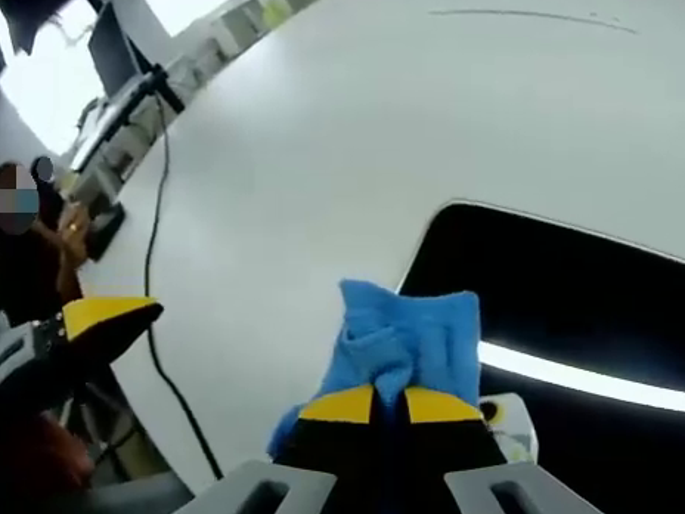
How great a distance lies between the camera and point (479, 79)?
0.221 m

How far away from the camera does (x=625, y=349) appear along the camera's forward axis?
0.092 metres

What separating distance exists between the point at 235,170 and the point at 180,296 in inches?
5.32

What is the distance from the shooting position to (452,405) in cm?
9.0

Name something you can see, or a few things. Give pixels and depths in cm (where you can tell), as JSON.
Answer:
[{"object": "mirror", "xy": [623, 315]}, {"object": "dark cable", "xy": [155, 228]}, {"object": "cleaning cloth", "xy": [405, 330], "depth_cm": 11.8}]

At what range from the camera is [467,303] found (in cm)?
12.3

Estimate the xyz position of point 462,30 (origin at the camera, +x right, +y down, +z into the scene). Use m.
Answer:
(0.137, -0.272, 0.279)

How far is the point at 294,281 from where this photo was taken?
7.62 inches

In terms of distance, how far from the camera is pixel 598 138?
148 millimetres

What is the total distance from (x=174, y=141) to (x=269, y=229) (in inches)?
14.47

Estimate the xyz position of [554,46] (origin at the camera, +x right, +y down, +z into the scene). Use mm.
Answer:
(213, -218, 209)

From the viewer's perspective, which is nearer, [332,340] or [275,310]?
[332,340]

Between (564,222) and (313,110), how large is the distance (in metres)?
0.254

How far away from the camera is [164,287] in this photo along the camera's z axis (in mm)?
254

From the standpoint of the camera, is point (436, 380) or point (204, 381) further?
point (204, 381)

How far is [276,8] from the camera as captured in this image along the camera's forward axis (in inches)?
109.36

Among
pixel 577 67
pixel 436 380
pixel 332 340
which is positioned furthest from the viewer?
pixel 577 67

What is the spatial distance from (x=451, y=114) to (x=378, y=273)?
0.460ft
